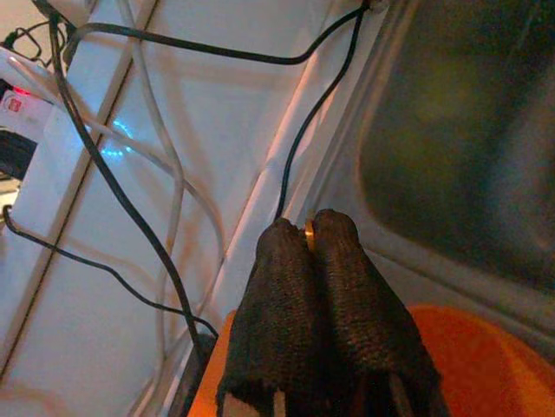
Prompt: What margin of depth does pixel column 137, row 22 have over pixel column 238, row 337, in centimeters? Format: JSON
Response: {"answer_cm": 24.5}

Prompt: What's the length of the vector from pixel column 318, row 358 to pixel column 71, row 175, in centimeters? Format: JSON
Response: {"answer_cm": 32.8}

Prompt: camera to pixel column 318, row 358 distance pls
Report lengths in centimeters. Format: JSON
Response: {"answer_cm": 5.7}

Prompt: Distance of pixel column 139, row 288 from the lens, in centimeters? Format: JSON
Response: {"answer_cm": 35.7}

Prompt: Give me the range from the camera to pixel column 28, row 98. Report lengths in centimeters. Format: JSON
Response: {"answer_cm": 34.3}

